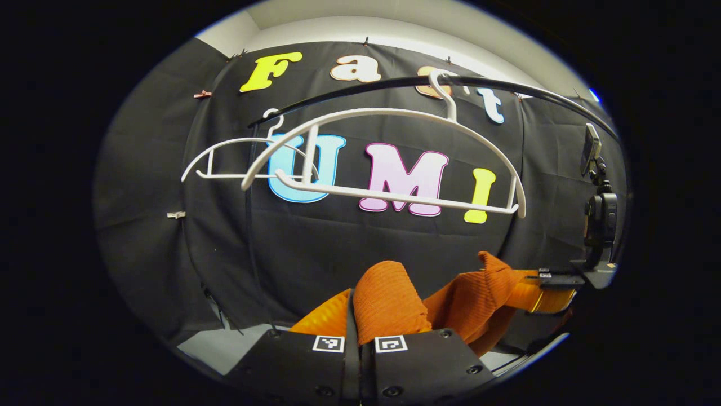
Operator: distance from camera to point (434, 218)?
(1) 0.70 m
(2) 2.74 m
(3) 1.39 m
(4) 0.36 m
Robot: 1
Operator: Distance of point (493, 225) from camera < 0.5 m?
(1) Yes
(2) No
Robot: 2
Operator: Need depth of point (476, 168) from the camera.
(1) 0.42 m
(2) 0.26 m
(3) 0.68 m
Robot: 3
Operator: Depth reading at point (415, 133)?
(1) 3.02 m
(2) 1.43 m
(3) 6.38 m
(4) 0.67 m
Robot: 4
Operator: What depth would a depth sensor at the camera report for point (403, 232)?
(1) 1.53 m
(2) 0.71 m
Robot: 2
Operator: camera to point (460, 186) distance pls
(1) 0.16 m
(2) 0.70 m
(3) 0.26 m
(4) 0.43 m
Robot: 2
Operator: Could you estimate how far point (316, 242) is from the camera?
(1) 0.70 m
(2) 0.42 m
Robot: 1
